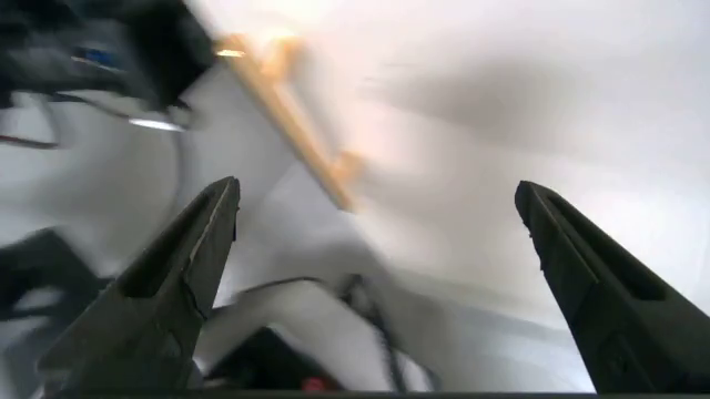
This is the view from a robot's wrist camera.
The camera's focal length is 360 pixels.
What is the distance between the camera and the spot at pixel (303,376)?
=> Somewhere near 516 mm.
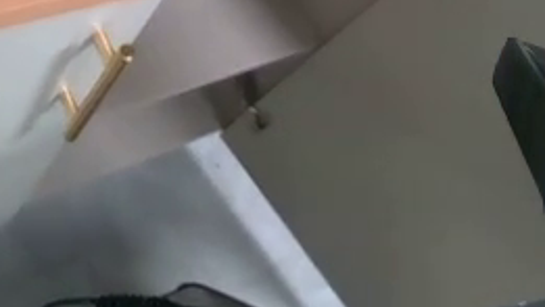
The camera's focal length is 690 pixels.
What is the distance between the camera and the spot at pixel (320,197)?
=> Somewhere near 1042 mm.
